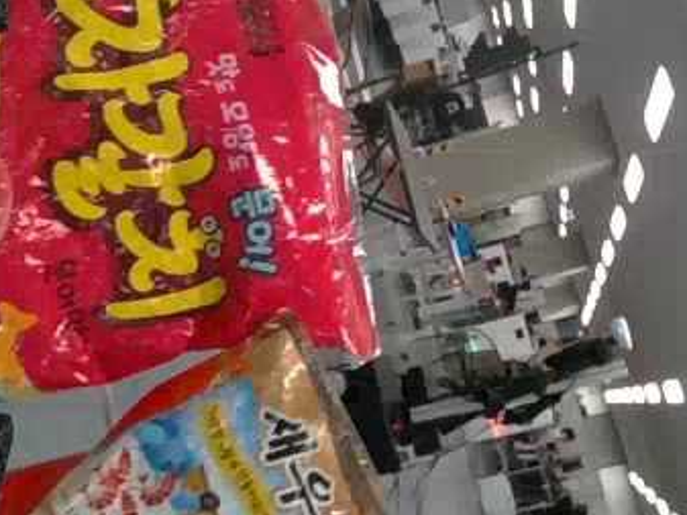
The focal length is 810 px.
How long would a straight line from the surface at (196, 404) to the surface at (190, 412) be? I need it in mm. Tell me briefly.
Around 3 mm.

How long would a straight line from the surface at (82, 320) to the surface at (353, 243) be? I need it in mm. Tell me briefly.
Around 103 mm.

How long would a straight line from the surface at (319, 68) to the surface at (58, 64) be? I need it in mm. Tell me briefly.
Around 92 mm.

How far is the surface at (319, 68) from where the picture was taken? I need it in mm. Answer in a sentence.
The camera is 296 mm from the surface at (319, 68).

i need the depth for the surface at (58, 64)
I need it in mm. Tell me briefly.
Roughly 268 mm from the viewpoint.

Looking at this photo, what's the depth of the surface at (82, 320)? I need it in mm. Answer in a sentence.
I'd estimate 275 mm.

